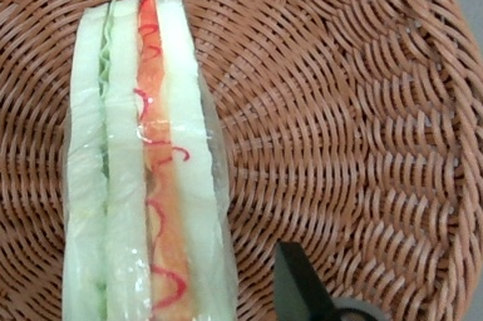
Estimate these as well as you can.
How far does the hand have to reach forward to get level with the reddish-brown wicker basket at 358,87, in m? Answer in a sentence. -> To be level with the reddish-brown wicker basket at 358,87, the gripper must still advance 0.085 m.
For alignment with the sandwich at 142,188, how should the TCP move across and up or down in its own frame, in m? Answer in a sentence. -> The gripper is lined up with the sandwich at 142,188 once it moves 0.003 m right and 0.023 m up.
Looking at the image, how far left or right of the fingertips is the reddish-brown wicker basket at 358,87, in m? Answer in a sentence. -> The lateral move that lines the hand up with the reddish-brown wicker basket at 358,87 is 0.105 m right.
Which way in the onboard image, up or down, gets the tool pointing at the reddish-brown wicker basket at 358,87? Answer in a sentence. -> To face the reddish-brown wicker basket at 358,87 head-on, the arm should shift in its camera frame up.
